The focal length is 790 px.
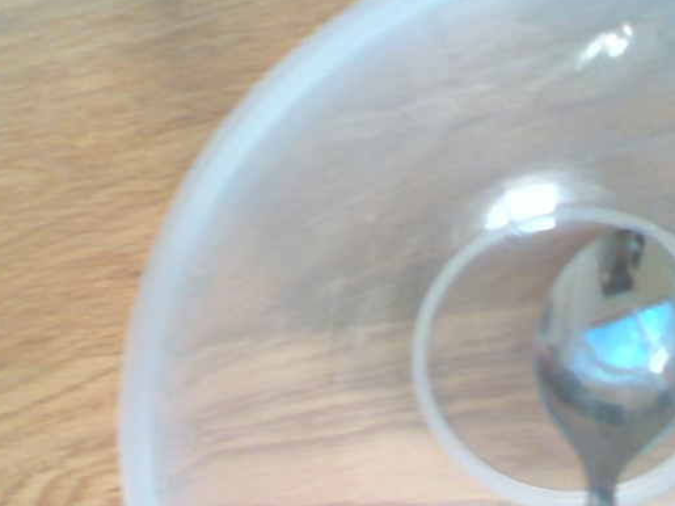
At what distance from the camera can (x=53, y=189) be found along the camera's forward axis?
0.721 ft

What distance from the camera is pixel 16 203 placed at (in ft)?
0.729

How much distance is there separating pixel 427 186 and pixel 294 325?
51 mm

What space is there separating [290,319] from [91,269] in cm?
5.8

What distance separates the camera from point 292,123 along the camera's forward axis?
0.679ft

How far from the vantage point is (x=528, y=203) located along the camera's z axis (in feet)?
0.650

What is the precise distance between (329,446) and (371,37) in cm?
10.7

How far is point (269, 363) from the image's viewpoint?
0.214 metres

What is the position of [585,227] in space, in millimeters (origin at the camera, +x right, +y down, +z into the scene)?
(60, -6, 196)

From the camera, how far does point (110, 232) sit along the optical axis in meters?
0.218

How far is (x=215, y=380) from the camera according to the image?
0.712 ft

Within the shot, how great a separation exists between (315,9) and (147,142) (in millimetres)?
56

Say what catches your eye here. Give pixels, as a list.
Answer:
- spoon [617, 342]

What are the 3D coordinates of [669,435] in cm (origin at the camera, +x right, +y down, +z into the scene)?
(8.1, 4.5, 19.7)

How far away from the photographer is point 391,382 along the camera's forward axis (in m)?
0.209
